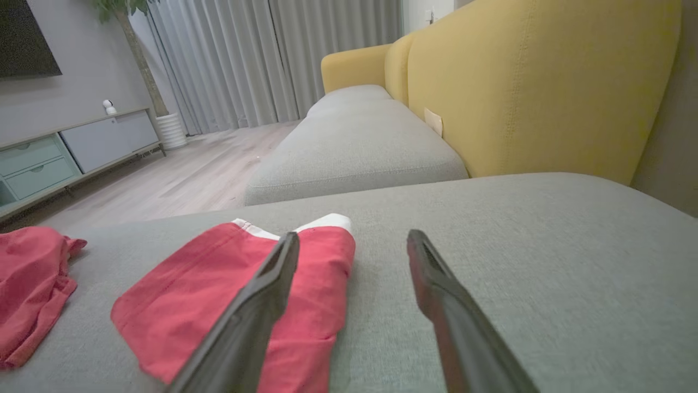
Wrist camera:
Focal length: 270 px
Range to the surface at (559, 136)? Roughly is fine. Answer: 49 cm
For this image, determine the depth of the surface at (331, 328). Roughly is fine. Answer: 18 cm
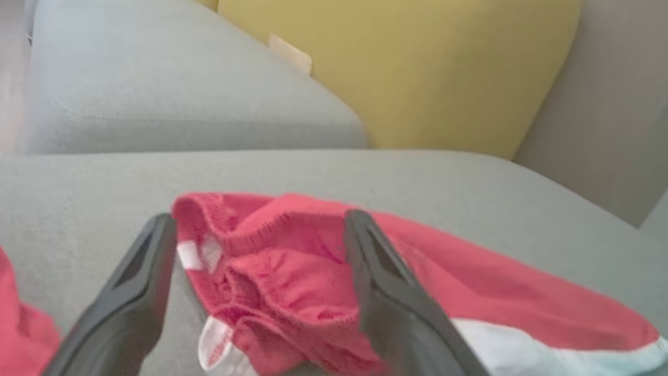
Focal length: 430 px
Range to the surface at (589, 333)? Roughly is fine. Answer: 31 cm
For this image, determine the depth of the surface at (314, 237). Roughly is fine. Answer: 24 cm
